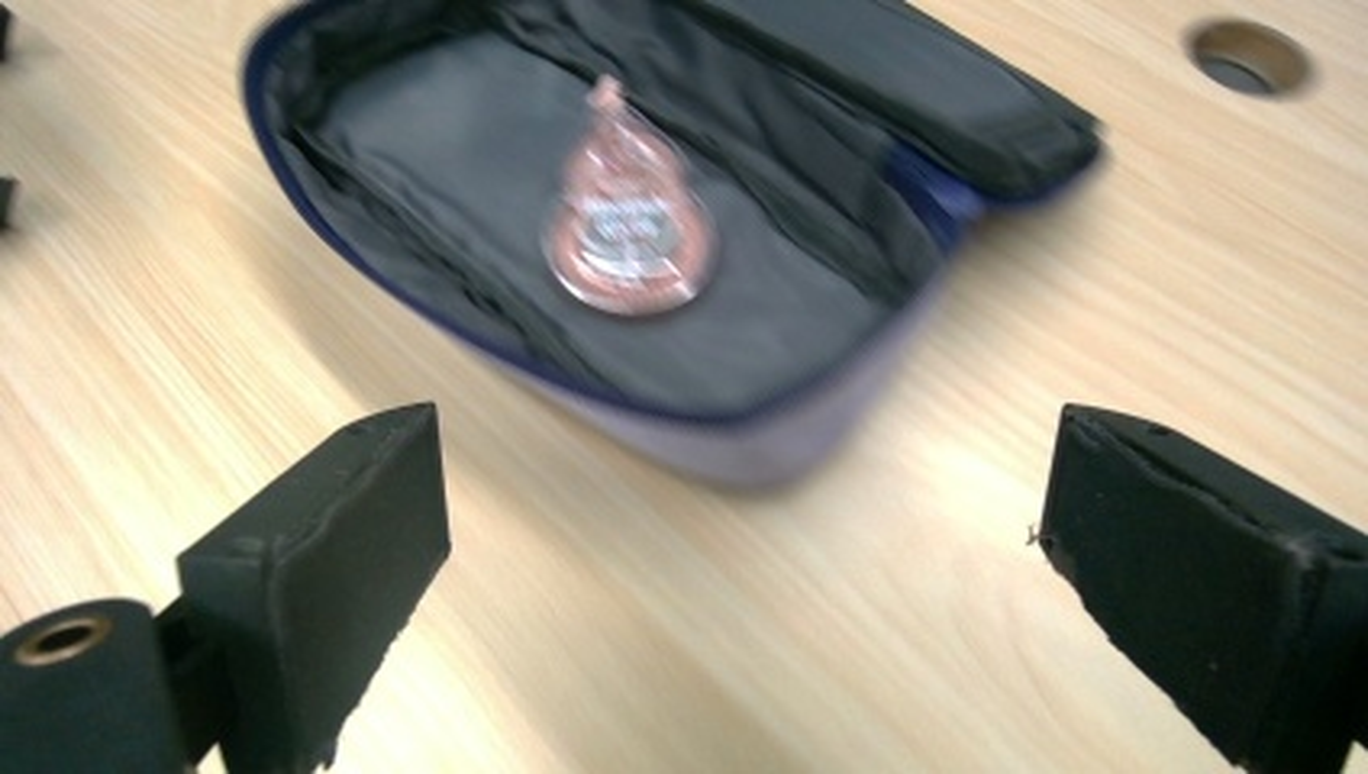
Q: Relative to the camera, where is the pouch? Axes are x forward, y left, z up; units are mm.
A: [210, -52, 77]
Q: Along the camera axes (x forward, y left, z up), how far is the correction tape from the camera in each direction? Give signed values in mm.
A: [229, 17, 50]
